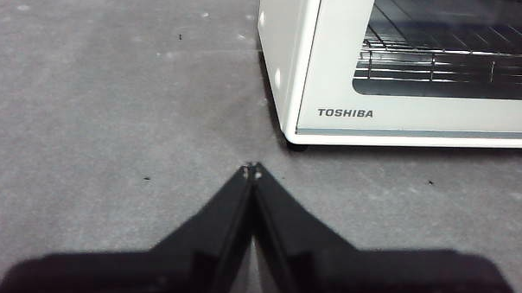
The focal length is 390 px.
To bring the oven seen at (346, 18) to the horizontal middle of the image, push it to the left.
best vertical move in the frame to get closer to the oven seen at (346, 18): up
